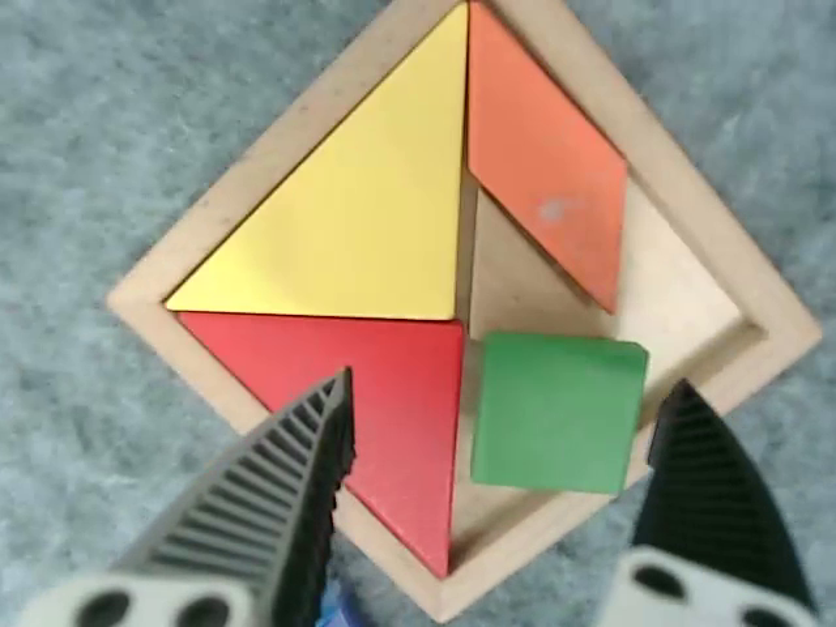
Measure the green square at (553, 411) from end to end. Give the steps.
Physical span ~ 3.3 cm
Endpoints: (479, 403), (636, 421)
Apparent span = sqrt((636 - 479)**2 + (421 - 403)**2) = 158 px
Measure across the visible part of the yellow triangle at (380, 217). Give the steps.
Physical span ~ 4.0 cm
Endpoints: (314, 152), (453, 289)
Apparent span = sqrt((453 - 314)**2 + (289 - 152)**2) = 195 px
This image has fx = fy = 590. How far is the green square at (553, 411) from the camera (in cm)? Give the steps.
Distance = focal length * physical span / apparent span = 590 * 3.3 / 158 = 12.3 cm
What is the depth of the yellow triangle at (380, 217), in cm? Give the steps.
Distance = focal length * physical span / apparent span = 590 * 4.0 / 195 = 12.1 cm
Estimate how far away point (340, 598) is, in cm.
15.5
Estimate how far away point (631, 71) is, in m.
0.114
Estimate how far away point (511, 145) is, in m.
0.108
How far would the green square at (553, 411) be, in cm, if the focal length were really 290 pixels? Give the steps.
Distance = focal length * physical span / apparent span = 290 * 3.3 / 158 = 6.1 cm
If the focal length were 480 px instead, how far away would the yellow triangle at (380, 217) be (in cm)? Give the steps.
Distance = focal length * physical span / apparent span = 480 * 4.0 / 195 = 9.8 cm
